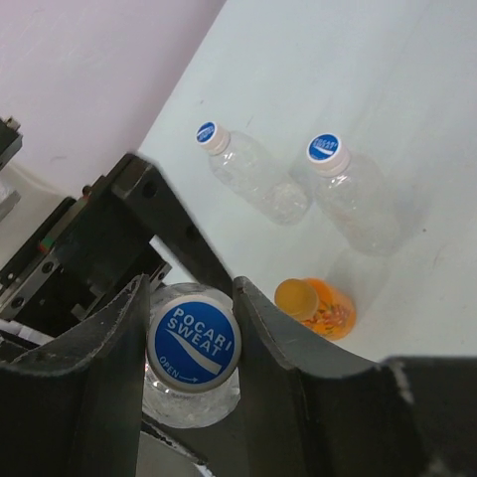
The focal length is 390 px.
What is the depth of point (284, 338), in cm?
8.6
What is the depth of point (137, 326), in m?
0.110
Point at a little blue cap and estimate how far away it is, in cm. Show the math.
Location: (194, 342)
Edges: (194, 294), (194, 392)
Span in the image = 392 − 294 = 98 px
True span ≈ 2.9 cm
Depth = focal length × true span / span in the image = 390 × 2.9 / 98 = 11.5 cm
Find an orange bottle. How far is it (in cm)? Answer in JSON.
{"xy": [313, 302], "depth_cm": 38.9}
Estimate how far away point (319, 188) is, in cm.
34.9
